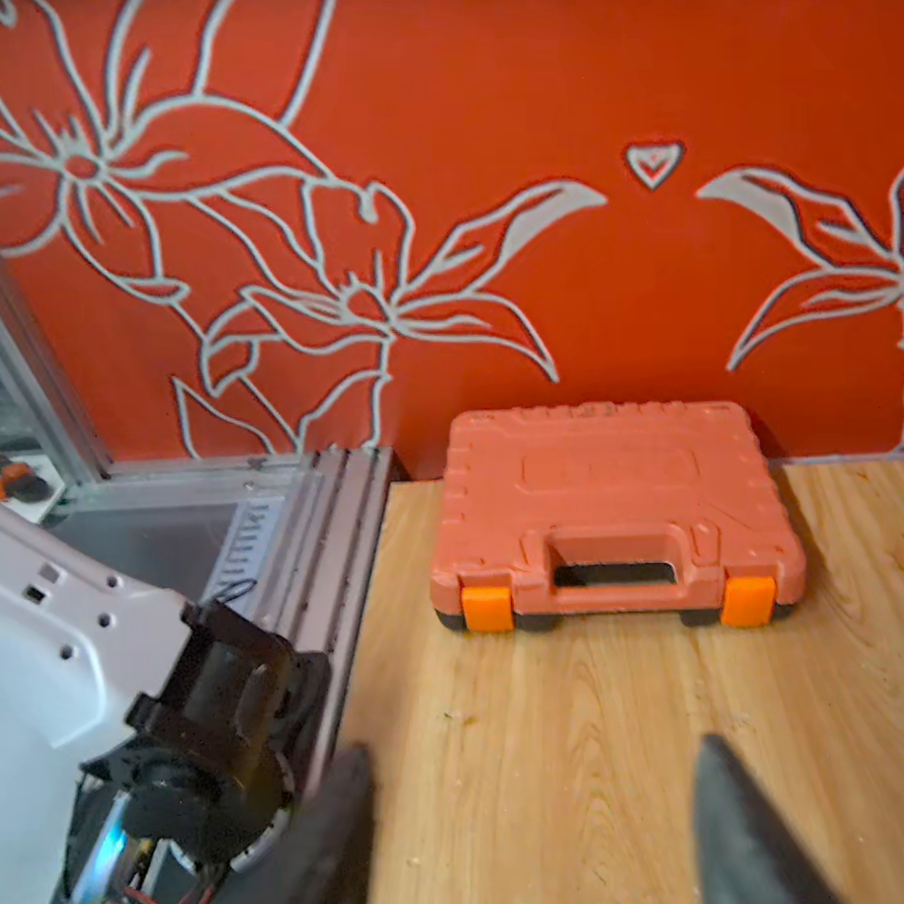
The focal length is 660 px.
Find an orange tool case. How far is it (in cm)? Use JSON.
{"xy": [607, 506], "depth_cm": 51.6}
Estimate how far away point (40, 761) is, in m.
0.441
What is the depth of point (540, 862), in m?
0.384
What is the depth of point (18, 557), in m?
0.297
